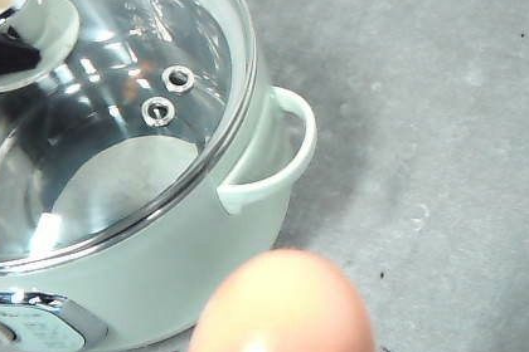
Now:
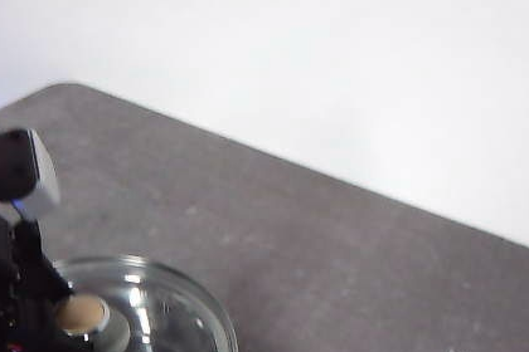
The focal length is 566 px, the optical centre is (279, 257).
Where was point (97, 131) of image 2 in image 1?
out of view
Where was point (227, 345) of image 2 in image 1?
[234, 25]
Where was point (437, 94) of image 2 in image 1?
out of view
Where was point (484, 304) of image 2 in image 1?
out of view
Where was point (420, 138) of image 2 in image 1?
out of view
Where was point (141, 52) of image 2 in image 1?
out of view
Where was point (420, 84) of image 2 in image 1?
out of view
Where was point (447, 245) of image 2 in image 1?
out of view
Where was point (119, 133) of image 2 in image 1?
out of view
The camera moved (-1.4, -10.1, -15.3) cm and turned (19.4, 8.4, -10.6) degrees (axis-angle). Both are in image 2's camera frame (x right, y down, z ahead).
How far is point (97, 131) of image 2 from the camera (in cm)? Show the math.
Same point in image 1: out of view, so can't triangulate
Depth ≈ 96.4 cm
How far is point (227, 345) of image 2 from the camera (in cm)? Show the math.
Same point in image 1: (234, 25)
Lens distortion: small
Corrected for the turn = (234, 25) rotated by (-19.4, -8.4, 10.6) degrees = (180, 214)
Disparity in y = 214 − 345 = -131 px
Pixels from centre = 214 − 257 = -43 px
Depth = (focal length × move down − pixels from centre × move ahead) ÷ disparity = (566 × (-10.1) − (-43) × (-15.3)) ÷ (-131) = (-5716.6 − 657.9) ÷ (-131) = -6374.5 ÷ (-131) = 48.7 cm
